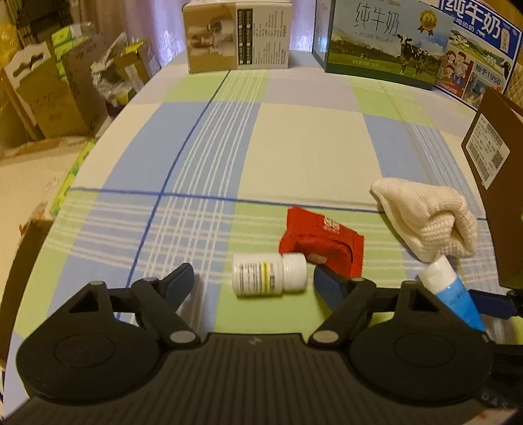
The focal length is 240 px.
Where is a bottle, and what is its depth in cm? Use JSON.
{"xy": [268, 275], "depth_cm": 14.8}
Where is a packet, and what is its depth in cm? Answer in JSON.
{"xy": [322, 244], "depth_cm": 16.6}
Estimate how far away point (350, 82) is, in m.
0.377
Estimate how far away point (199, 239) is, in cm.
19.2
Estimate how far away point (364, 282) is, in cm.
9.8
